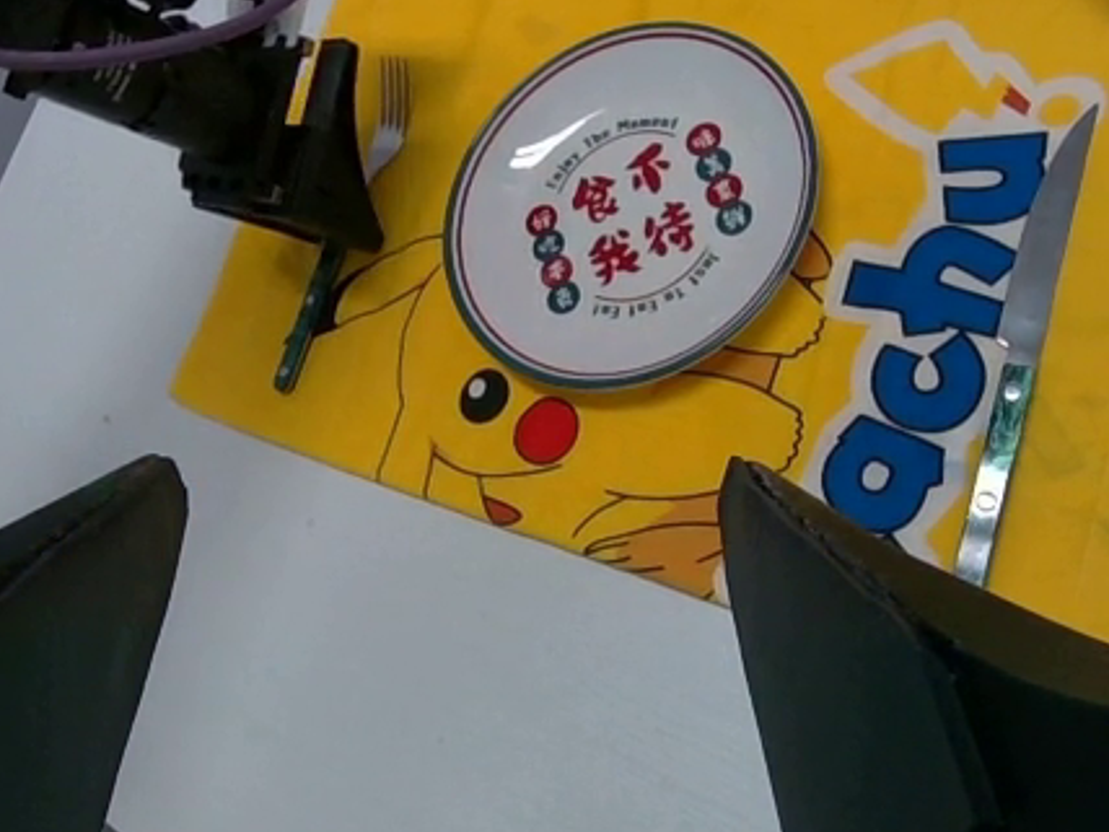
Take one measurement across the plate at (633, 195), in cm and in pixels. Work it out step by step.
Physical size ~ 19.7 cm
Opposite edges: (489, 349), (773, 65)
Apparent size = sqrt((773 - 489)**2 + (349 - 65)**2) = 402 px
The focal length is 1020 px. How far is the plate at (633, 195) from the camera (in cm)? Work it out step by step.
Depth = focal length * physical size / apparent size = 1020 * 19.7 / 402 = 50.0 cm
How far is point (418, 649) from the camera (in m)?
0.510
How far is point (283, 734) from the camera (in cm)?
53.6
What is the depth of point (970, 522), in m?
0.402
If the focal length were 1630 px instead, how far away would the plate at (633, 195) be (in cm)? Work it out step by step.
Depth = focal length * physical size / apparent size = 1630 * 19.7 / 402 = 79.9 cm
